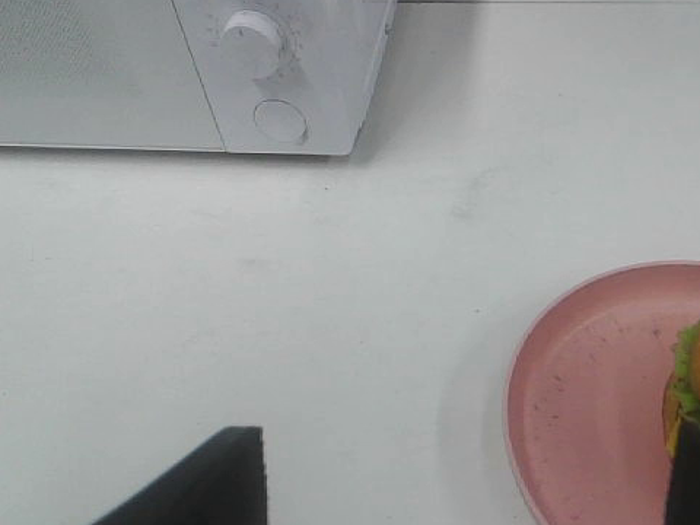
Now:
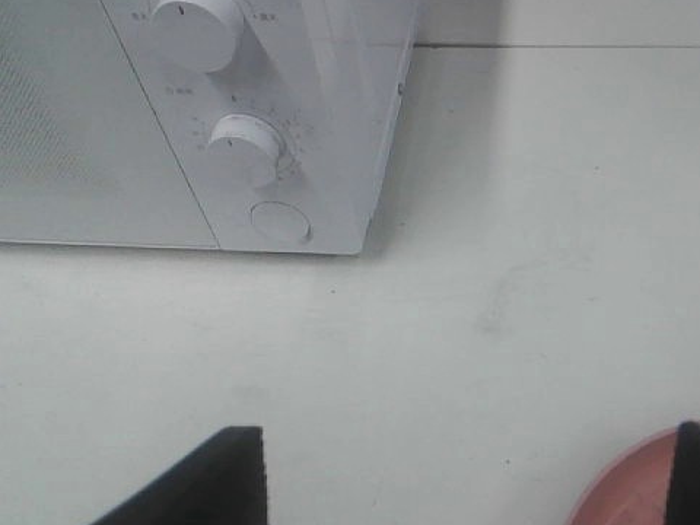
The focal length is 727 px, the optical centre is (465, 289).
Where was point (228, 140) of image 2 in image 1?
[238, 29]
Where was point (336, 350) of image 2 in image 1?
[328, 232]
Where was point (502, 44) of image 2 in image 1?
[478, 0]
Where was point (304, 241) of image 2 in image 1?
[301, 141]
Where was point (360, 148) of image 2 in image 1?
[351, 56]
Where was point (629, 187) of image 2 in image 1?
[587, 108]
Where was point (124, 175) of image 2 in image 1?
[147, 75]
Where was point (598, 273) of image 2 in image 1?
[558, 173]
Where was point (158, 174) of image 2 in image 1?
[176, 73]
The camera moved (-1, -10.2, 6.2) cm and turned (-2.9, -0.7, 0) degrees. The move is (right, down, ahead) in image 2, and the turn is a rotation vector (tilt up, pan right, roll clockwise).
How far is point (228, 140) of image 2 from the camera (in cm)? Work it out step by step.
Match in image 1: (238, 29)
Lens distortion: small
Without the rotation = (238, 29) rotated by (2.9, 0.7, 0) degrees = (243, -12)
Parallax in y = -12 − 140 = -152 px
Pixels from centre = -12 − 289 = -301 px
Depth = (focal length × move down − pixels from centre × move ahead) ÷ parallax = (727 × (-10.2) − (-301) × 6.2) ÷ (-152) = (-7415.4 − (-1866.2)) ÷ (-152) = -5549.2 ÷ (-152) = 36.5 cm
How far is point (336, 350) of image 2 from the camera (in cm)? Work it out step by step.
Match in image 1: (328, 232)
Lens distortion: small
Without the rotation = (328, 232) rotated by (2.9, 0.7, 0) degrees = (336, 195)
Parallax in y = 195 − 350 = -155 px
Pixels from centre = 195 − 289 = -94 px
Depth = (focal length × move down − pixels from centre × move ahead) ÷ parallax = (727 × (-10.2) − (-94) × 6.2) ÷ (-155) = (-7415.4 − (-582.8)) ÷ (-155) = -6832.6 ÷ (-155) = 44.1 cm
